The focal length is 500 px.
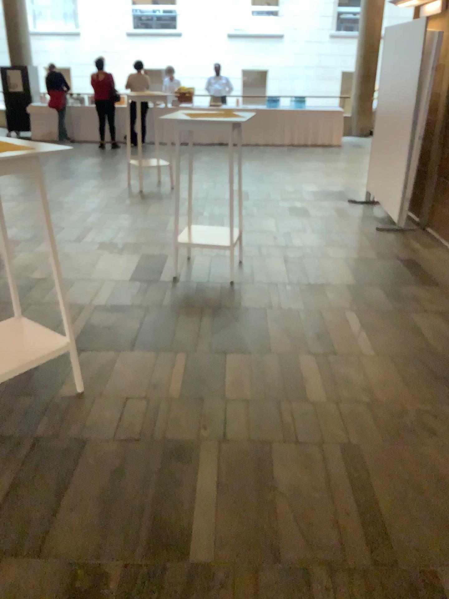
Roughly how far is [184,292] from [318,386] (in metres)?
1.40

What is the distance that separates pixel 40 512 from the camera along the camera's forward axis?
1.85 metres

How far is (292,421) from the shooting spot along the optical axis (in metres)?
2.36

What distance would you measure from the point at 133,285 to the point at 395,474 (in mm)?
2358

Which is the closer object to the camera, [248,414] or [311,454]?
[311,454]

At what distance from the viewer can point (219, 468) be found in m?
2.07

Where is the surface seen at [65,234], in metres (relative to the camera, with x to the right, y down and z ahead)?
(-1.56, -0.62, 4.91)

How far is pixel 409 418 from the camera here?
238 cm

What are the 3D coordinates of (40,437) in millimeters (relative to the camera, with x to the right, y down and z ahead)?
(-821, 617, 2227)

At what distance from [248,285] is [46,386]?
172 cm

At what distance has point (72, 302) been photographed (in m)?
3.52

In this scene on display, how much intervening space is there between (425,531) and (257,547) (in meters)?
0.61

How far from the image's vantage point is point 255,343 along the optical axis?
3027mm

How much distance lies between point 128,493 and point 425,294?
2645 millimetres

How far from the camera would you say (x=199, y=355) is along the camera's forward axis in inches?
114

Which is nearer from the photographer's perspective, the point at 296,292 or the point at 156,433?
the point at 156,433

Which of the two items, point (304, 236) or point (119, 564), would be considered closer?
point (119, 564)

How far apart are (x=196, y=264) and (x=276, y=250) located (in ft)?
2.62

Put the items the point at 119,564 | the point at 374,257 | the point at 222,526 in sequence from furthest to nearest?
the point at 374,257, the point at 222,526, the point at 119,564

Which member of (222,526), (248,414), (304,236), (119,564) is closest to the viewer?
(119,564)

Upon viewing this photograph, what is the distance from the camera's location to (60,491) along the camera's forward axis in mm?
1948

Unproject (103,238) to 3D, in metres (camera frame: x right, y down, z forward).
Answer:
(-1.16, -0.56, 4.76)

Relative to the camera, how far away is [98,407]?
2434 mm
